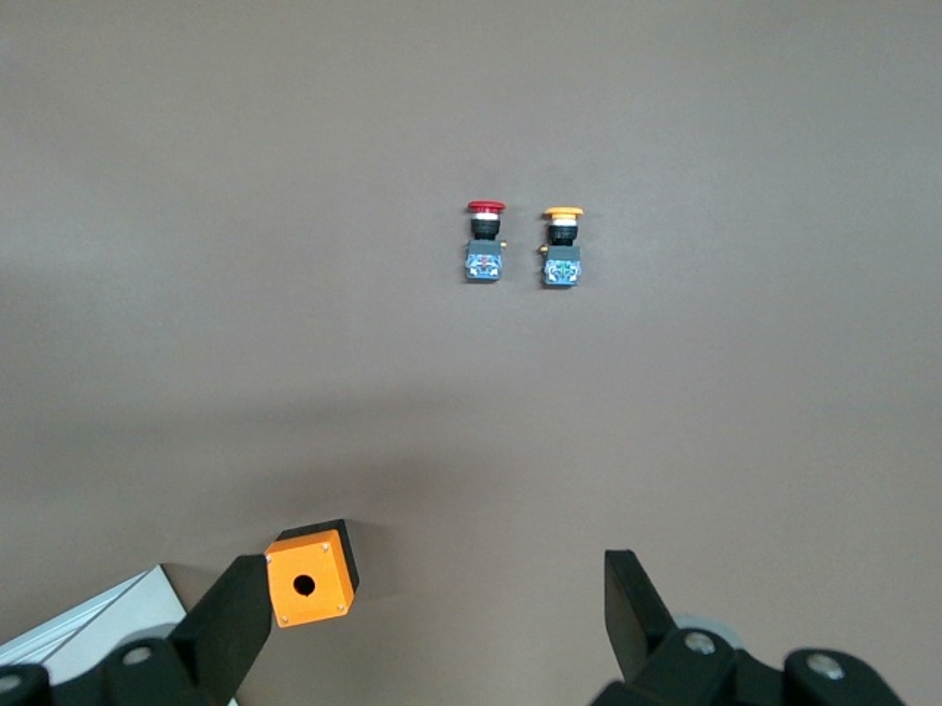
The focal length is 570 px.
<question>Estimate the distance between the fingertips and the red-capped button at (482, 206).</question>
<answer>I estimate 0.447 m.</answer>
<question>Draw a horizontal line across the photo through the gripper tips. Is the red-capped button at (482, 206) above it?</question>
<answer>Yes.</answer>
